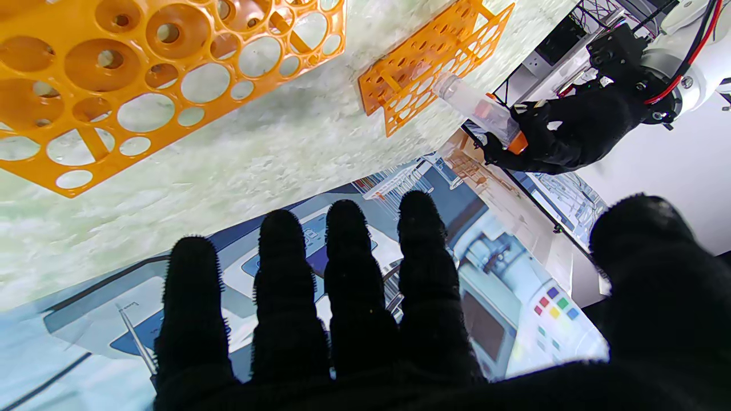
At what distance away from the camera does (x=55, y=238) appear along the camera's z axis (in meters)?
0.273

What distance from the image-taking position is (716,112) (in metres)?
2.389

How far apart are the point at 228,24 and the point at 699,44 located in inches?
15.82

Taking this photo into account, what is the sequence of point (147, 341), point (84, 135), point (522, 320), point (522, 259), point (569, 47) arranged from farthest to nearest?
point (569, 47) → point (522, 259) → point (522, 320) → point (147, 341) → point (84, 135)

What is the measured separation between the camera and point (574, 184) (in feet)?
7.297

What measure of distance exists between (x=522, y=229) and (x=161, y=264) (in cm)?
245.3

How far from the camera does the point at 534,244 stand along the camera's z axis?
2.361m

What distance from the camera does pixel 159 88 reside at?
0.554 ft

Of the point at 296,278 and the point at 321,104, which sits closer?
the point at 296,278

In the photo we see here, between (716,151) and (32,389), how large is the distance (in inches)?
156.17

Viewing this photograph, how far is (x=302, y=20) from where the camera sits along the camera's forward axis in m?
0.204

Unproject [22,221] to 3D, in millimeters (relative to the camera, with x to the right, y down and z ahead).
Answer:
(-265, 12, 238)

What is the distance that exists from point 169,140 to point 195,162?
124mm

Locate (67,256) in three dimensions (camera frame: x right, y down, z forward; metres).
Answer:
(-0.292, 0.049, 0.302)

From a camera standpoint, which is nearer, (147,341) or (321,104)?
(321,104)

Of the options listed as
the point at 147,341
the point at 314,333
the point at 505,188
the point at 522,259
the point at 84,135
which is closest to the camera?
the point at 314,333

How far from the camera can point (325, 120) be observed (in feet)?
1.381

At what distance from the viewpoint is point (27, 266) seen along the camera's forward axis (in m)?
0.277

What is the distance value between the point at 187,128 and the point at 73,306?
16.79 inches

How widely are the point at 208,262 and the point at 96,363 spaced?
0.479m

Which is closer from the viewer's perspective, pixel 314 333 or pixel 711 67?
pixel 314 333

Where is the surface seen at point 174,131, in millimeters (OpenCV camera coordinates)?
(-121, -48, 198)

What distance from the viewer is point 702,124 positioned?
247.3 cm
